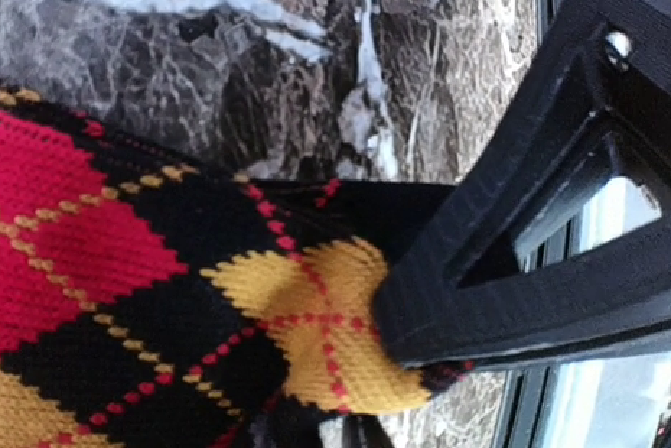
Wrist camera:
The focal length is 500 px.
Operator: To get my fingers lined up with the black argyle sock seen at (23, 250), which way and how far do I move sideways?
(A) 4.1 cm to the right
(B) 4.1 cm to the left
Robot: B
